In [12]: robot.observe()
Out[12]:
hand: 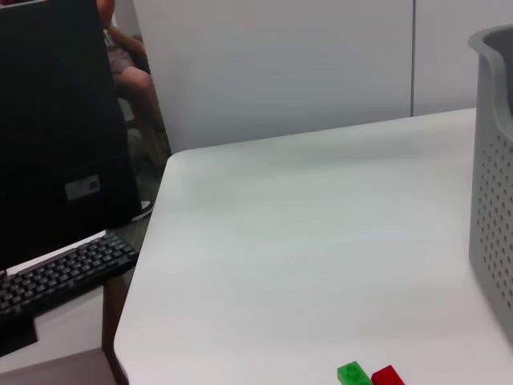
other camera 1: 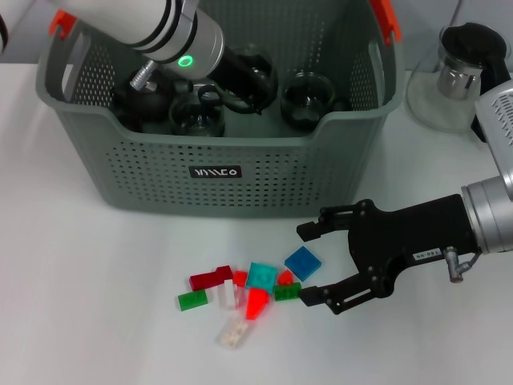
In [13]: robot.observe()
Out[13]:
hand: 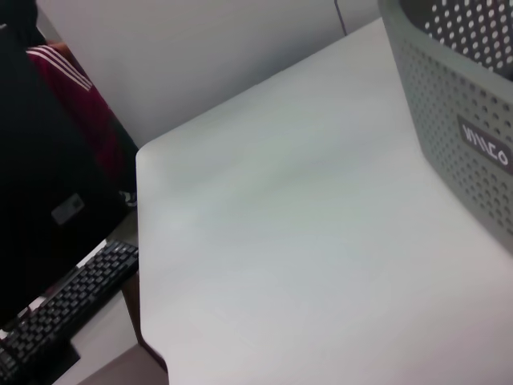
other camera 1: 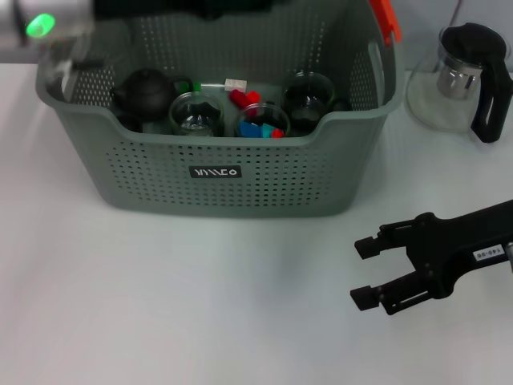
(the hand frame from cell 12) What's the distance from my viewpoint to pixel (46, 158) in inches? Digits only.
26.2
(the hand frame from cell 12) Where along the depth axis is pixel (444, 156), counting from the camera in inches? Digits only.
23.6
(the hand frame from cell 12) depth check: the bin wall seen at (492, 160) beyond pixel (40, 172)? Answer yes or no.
No
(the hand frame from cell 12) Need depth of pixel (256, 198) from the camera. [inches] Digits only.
22.6
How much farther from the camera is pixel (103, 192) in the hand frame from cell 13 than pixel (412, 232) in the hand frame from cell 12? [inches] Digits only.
12.5
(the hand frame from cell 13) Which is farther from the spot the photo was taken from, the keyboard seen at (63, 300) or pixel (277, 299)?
keyboard seen at (63, 300)
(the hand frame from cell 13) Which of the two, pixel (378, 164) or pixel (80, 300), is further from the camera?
pixel (80, 300)
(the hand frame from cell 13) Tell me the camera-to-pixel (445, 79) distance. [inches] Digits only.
12.0
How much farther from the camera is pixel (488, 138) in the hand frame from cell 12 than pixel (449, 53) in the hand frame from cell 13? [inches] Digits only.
2.1
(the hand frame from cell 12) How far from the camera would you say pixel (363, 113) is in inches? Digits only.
29.9
